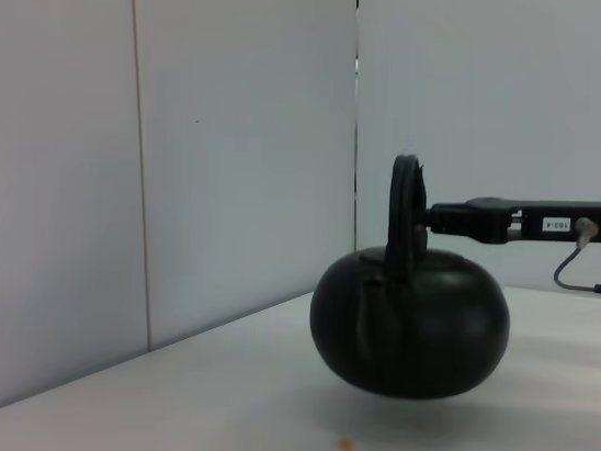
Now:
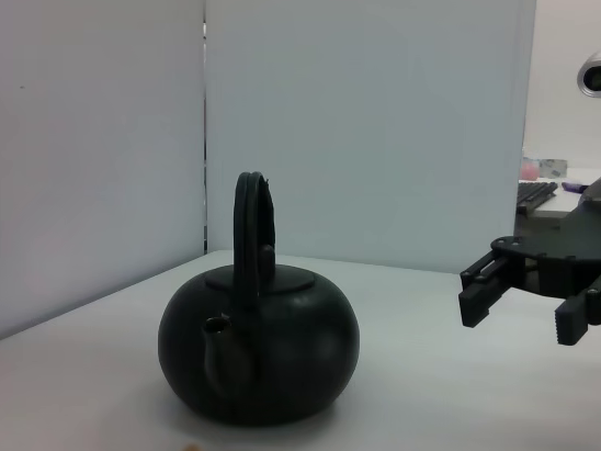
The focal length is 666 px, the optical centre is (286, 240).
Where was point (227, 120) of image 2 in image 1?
[376, 144]
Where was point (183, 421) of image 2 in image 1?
[336, 419]
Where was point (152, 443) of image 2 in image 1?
[309, 435]
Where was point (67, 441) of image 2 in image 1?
[234, 428]
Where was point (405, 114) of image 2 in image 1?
[560, 131]
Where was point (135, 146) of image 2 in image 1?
[291, 170]
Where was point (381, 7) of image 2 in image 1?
[533, 26]
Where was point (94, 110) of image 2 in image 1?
[256, 138]
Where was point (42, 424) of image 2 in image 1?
[212, 412]
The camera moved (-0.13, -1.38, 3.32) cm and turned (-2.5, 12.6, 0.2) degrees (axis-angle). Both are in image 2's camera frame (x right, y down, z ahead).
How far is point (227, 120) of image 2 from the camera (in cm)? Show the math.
Match in image 1: (376, 144)
Lens distortion: small
With the camera's turn undone = (376, 144) rotated by (2.5, -12.6, -0.2) degrees = (229, 115)
Shift in y = 115 − 120 = -5 px, too small to triangulate
Depth ≈ 88.8 cm
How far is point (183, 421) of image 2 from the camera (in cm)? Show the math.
Match in image 1: (336, 419)
Lens distortion: small
With the camera's turn undone = (336, 419) rotated by (2.5, -12.6, -0.2) degrees = (190, 389)
Shift in y = 389 − 421 = -32 px
Pixels from centre = 389 − 240 = 149 px
Depth = (focal length × move down − pixels from centre × move ahead) / shift = (666 × (-1.38) − 149 × 3.32) / (-32) = (-919.08 − 494.68) / (-32) = -1413.76 / (-32) = 44.2 cm
